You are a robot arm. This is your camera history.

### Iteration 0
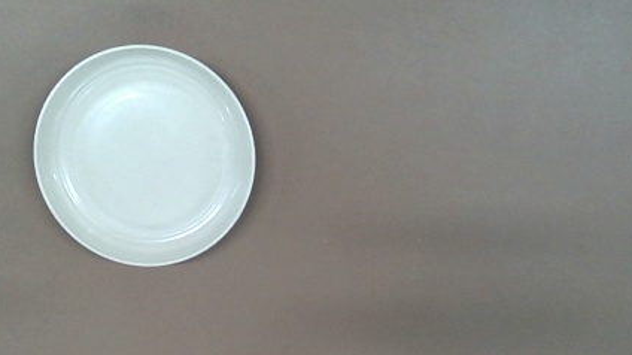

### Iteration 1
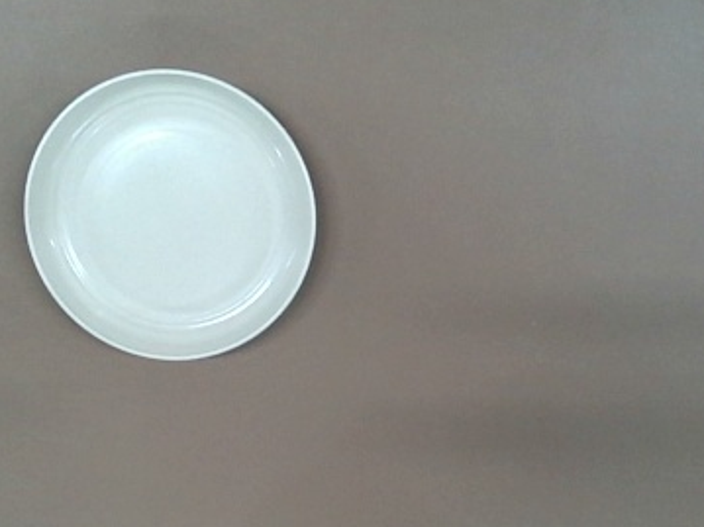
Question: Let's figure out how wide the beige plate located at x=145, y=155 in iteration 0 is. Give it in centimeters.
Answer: 19.9

